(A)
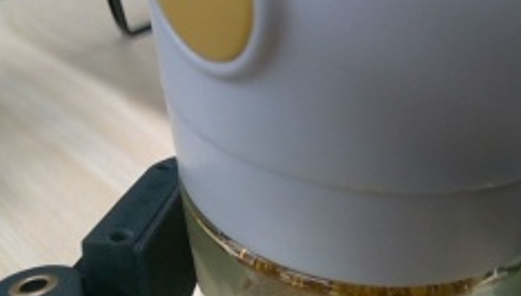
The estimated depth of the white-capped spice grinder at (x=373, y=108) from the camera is 1.9 in.
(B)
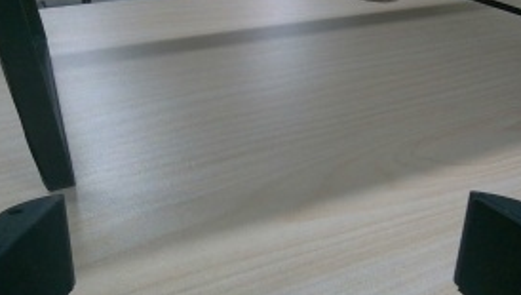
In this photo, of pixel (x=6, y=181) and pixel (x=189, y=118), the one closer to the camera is pixel (x=6, y=181).
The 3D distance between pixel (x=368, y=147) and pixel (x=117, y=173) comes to 7.4 in.
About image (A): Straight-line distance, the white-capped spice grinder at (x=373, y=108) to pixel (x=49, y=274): 2.0 in.
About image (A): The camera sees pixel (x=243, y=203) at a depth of 2.5 in.
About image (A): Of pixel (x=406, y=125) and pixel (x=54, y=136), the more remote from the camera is pixel (x=54, y=136).
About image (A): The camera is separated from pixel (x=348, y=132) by 2.0 in.
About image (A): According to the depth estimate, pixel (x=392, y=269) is 2.4 in from the camera.
